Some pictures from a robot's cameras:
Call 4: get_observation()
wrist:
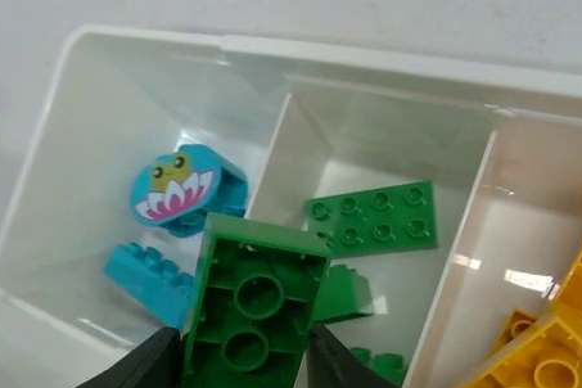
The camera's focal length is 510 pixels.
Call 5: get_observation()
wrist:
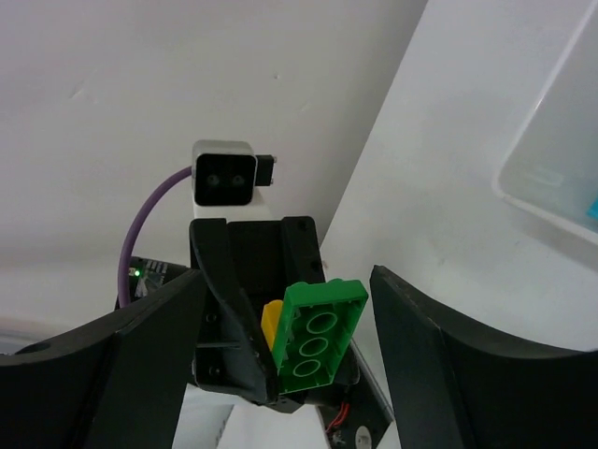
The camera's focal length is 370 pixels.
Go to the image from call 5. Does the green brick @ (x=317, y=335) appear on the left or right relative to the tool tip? right
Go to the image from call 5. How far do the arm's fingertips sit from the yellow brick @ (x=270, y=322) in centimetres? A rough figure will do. 3
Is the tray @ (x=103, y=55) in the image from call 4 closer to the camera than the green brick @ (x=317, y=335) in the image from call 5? No.
